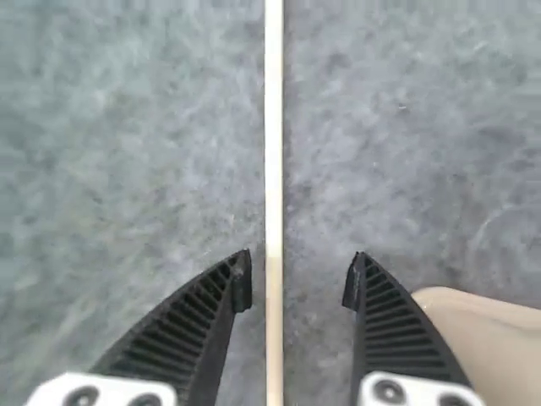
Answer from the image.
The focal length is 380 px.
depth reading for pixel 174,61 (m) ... 0.13
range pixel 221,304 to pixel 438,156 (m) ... 0.10
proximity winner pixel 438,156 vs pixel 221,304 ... pixel 221,304
